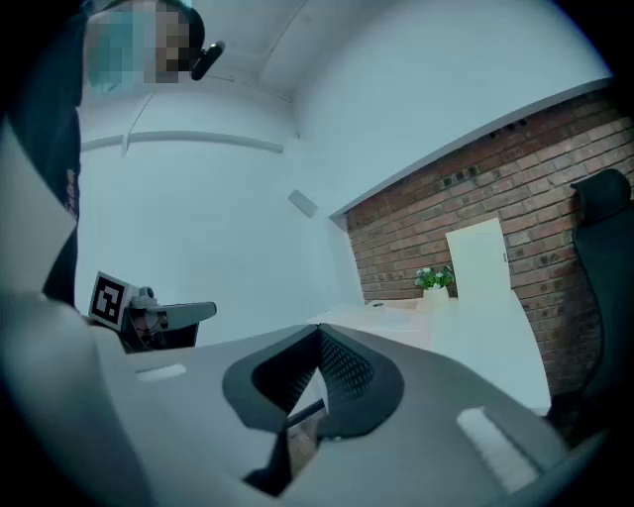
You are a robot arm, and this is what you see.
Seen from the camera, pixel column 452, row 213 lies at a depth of 0.57 metres.
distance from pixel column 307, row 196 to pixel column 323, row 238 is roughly 0.31 metres
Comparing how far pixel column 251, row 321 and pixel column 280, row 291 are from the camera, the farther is pixel column 280, row 291.
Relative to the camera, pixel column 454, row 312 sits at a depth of 0.47 metres.
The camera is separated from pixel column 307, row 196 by 1.01 metres.
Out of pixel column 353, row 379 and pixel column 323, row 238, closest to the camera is pixel column 353, row 379.
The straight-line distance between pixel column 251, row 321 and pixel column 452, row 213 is 1.18 metres.
